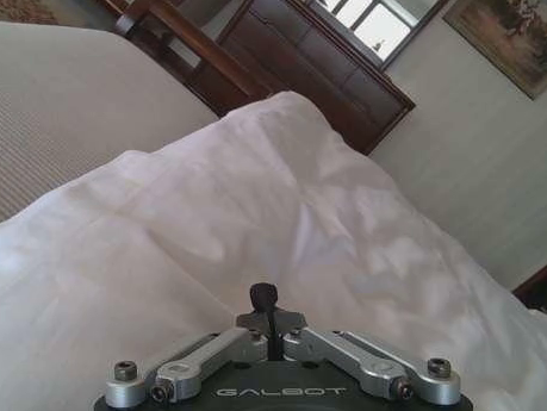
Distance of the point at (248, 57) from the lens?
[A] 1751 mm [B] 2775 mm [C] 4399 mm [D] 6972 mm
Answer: B
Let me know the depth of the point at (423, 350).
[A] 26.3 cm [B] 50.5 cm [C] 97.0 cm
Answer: B
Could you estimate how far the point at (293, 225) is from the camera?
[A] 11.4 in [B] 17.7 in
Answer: B
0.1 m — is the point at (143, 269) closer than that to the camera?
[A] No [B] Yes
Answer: A
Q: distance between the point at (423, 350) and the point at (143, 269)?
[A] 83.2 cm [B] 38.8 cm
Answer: B
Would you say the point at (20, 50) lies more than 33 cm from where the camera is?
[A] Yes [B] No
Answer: A
